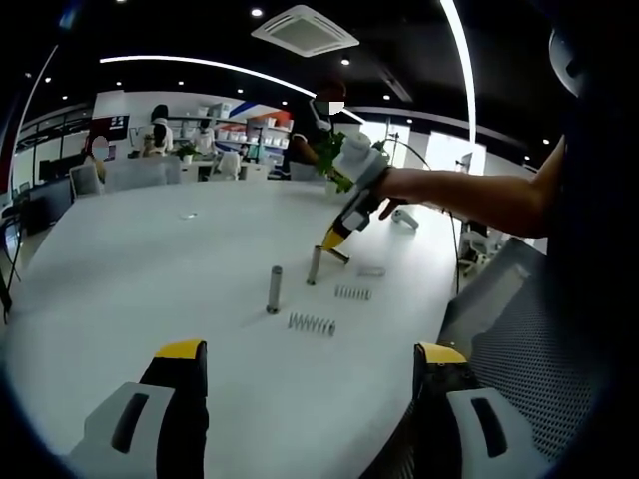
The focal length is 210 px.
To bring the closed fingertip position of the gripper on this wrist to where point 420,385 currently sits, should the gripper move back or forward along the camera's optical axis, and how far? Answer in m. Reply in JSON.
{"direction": "back", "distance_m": 0.050}

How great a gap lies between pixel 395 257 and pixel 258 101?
5.580 metres

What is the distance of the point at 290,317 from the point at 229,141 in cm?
527.6

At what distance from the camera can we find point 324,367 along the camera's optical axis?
17.9 centimetres

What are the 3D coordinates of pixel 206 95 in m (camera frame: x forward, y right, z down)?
(3.604, -2.662, -3.667)

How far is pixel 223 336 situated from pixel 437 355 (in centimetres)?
19.2

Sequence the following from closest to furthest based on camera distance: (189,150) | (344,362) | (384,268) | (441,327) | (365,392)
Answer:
(365,392)
(344,362)
(441,327)
(384,268)
(189,150)

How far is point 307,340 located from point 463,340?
20.4 centimetres

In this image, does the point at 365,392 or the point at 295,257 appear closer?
the point at 365,392

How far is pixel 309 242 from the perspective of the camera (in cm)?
45.9

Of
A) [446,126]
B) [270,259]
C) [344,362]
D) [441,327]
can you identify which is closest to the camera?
[344,362]

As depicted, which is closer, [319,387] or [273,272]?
[319,387]

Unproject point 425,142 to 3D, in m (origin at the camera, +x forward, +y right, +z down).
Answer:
(4.286, 2.718, -2.611)

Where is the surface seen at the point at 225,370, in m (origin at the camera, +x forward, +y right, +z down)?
(0.152, -0.081, 0.110)

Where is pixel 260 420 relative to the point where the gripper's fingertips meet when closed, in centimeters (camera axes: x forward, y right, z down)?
(0.1, -4.6, 7.3)

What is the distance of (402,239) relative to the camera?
61.8cm

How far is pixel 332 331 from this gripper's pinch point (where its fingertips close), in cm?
11.9

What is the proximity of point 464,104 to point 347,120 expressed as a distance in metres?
3.324

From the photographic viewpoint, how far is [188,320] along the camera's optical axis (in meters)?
0.192

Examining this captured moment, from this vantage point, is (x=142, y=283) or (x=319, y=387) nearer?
(x=319, y=387)

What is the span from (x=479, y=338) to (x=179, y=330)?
13.55 inches

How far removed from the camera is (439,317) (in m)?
0.275

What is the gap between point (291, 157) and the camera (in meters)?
1.502

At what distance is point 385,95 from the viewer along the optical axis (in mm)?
3785

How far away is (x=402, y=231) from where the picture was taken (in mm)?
717

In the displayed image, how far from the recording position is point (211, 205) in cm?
61.5

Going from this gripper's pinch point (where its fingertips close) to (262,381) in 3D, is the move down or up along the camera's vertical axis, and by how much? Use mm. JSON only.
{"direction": "down", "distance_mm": 58}
